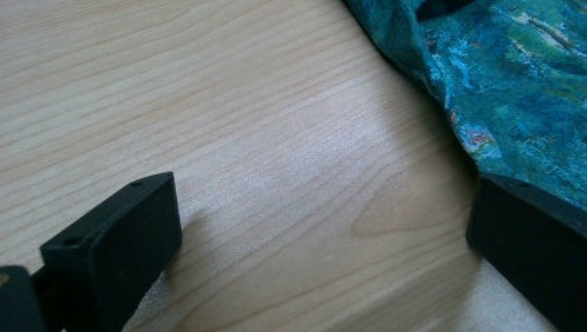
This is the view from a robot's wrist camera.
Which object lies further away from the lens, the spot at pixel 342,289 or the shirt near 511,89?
shirt near 511,89
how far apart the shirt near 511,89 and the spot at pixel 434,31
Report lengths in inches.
1.7
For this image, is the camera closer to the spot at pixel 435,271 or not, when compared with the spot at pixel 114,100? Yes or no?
Yes
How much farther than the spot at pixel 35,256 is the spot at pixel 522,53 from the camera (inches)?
1.4
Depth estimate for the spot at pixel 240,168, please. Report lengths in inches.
4.2
